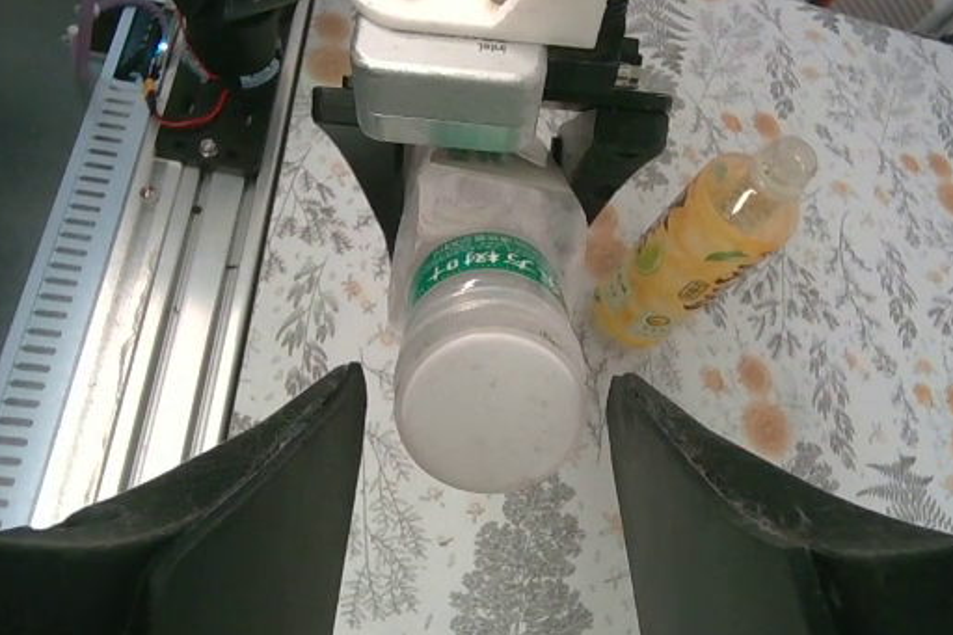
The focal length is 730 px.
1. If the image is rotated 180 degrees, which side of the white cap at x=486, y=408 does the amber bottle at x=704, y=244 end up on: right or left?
Left.
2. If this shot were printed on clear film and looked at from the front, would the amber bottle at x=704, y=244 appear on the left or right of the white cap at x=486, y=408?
Right.
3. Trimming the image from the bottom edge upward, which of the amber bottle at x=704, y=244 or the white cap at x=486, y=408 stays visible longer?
The amber bottle.
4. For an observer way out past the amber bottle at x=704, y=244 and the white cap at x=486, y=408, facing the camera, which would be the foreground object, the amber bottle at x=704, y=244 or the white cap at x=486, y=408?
The amber bottle.
